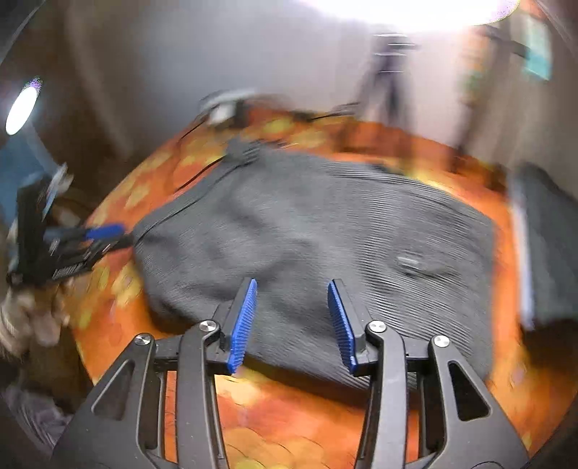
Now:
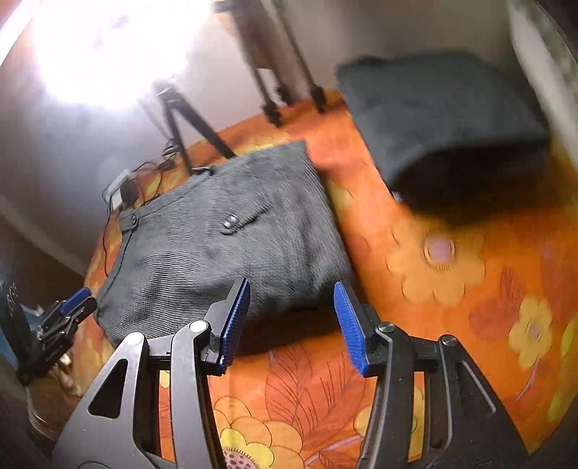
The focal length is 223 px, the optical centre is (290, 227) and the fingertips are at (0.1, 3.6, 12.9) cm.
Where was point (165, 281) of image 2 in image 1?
[295, 278]
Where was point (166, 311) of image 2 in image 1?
[271, 313]
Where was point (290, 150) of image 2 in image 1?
[486, 225]
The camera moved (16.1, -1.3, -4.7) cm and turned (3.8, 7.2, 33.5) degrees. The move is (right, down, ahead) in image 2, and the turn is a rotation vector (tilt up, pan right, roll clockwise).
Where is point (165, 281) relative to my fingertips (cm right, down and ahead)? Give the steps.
Match in image 1: (295, 278)
Lens distortion: too large to triangulate
Estimated depth ≈ 24.2 cm
Right of the camera ≈ -15.6 cm
Down from the camera ≈ 6.8 cm
From the fingertips = (right, down, depth) - fingertips = (-15.6, 6.8, 24.2) - (0.1, 3.6, 12.9) = (-15.7, 3.2, 11.3) cm
Is that point where the fingertips would close? no
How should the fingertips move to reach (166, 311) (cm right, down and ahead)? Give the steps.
Match in image 1: (271, 313)
Lens distortion: too large to triangulate
Estimated depth ≈ 21.7 cm
Right of the camera ≈ -14.4 cm
Down from the camera ≈ 9.7 cm
From the fingertips = (right, down, depth) - fingertips = (-14.4, 9.7, 21.7) - (0.1, 3.6, 12.9) = (-14.5, 6.1, 8.8) cm
Is that point where the fingertips would close? no
